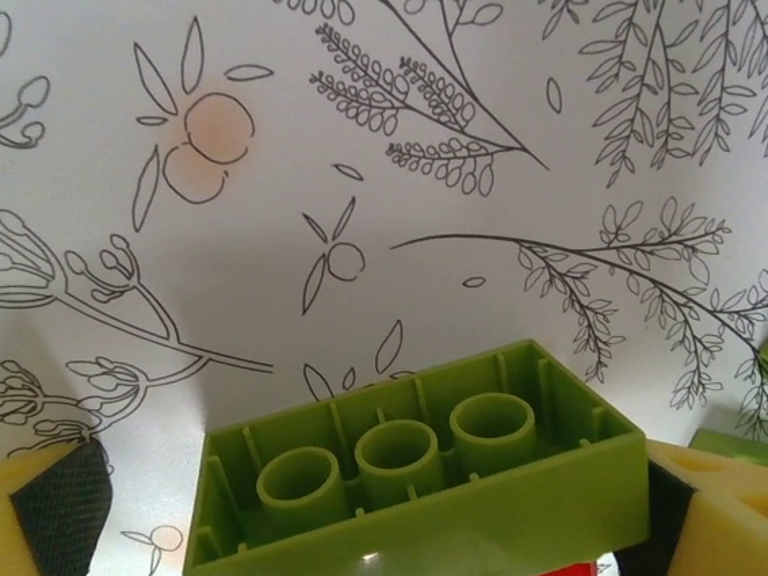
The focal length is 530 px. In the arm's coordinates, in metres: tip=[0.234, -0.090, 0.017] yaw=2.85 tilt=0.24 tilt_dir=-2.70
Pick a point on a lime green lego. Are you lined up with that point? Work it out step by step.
Lime green lego: pixel (302, 508)
Where the gripper would land: (349, 465)
Gap right in the picture: about -0.010 m
Gap up in the picture: about 0.005 m, ignoring height (the point only appears below the landing spot because of the viewpoint)
Picture right, in the arm's axes = (cos(yaw), sin(yaw)) = (cos(2.85), sin(2.85)) = (-0.958, 0.287)
Picture up, in the arm's axes = (-sin(yaw), cos(yaw)) = (-0.287, -0.958)
Move = gap right * picture right + gap up * picture up = -0.010 * (-0.958, 0.287) + 0.005 * (-0.287, -0.958) = (0.008, -0.008) m
Target = tip + move = (0.234, -0.090) + (0.008, -0.008) = (0.242, -0.098) m
Length of the move = sqrt(0.008^2 + (-0.008)^2) = 0.011 m
Lined up (within 0.02 m)? 0.011 < 0.02, so yes
